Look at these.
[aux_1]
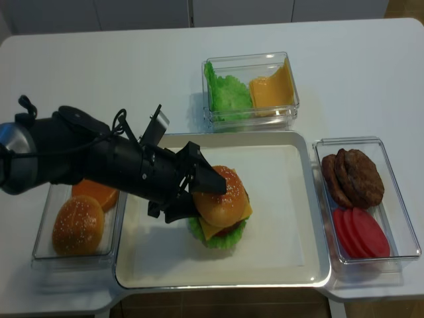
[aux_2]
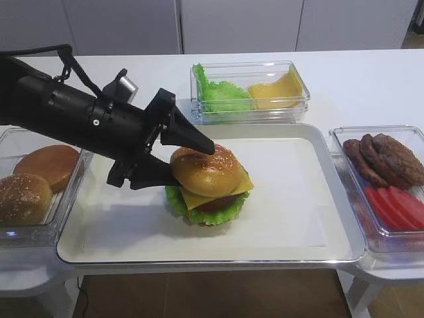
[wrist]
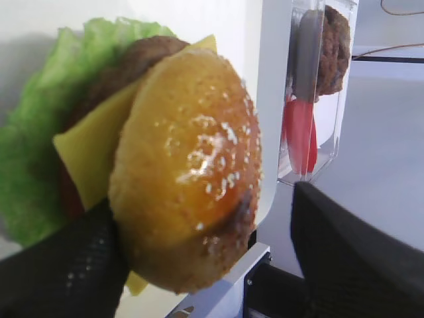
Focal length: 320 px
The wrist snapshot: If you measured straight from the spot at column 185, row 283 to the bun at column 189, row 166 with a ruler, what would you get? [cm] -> Around 3.7cm
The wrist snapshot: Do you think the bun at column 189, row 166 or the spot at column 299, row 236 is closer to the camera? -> The bun at column 189, row 166
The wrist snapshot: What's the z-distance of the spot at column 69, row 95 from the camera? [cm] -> Around 12.2cm
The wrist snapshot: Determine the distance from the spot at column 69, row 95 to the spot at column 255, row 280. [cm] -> Around 43.5cm
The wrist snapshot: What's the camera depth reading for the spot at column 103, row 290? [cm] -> Around 8.7cm
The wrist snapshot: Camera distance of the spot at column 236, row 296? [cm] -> Around 46.3cm
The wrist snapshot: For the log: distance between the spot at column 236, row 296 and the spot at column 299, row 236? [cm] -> Around 39.5cm
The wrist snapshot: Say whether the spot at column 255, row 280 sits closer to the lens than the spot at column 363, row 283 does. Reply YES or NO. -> NO
